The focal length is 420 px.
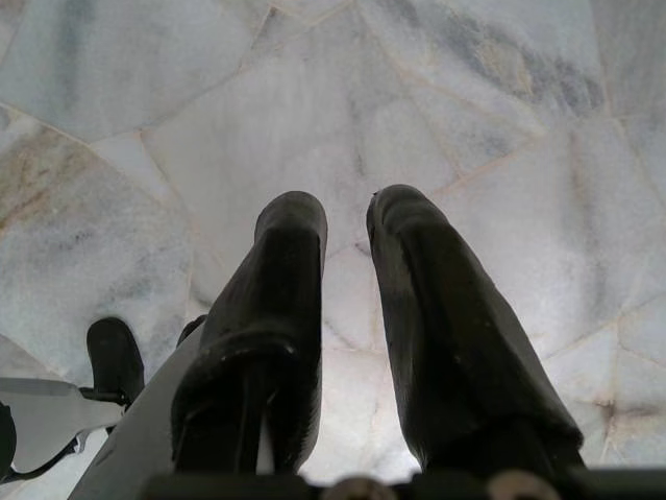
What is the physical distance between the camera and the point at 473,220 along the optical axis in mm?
658

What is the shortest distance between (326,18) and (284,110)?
155 mm

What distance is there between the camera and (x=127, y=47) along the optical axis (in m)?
0.635

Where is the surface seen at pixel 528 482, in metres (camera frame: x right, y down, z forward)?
(0.029, 0.034, 0.062)

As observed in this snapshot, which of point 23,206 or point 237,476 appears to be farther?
point 23,206

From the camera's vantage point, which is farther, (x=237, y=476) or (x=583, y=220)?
(x=583, y=220)

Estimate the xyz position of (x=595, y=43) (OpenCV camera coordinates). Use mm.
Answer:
(409, -322, 644)

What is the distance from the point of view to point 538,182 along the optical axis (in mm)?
654

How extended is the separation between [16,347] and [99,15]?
531 mm

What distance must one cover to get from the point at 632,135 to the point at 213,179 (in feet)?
2.163

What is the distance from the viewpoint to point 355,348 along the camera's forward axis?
0.657 metres

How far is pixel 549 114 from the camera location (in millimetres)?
648

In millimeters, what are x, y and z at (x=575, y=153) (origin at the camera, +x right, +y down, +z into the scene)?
(382, -151, 652)

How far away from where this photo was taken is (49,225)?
649 mm

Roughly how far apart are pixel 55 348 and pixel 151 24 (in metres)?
0.524

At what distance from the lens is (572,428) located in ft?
0.245

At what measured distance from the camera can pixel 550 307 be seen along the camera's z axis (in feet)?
2.195

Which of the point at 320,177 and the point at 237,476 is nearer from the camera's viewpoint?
the point at 237,476

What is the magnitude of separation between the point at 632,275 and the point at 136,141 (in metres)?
0.811

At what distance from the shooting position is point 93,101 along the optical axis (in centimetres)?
63.9

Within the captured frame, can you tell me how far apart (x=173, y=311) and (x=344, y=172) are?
13.48 inches
